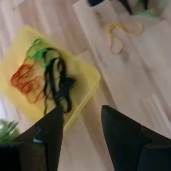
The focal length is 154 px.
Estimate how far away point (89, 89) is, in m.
0.389
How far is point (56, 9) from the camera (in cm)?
44.7
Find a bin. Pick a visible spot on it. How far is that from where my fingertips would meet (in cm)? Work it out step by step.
Where the fingertips would meet: at (85, 113), depth ≈ 11.0 cm
Bin: at (8, 75), depth ≈ 48.2 cm
Ahead = object depth − fingertip depth = 48.2 − 11.0 = 37.2 cm
Right of the fingertips ≈ -20.7 cm
Down from the fingertips ≈ -5.4 cm
Distance = √(ahead² + right² + down²) = √(37.2² + (-20.7)² + (-5.4)²) = 42.9 cm
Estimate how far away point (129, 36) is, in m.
0.366
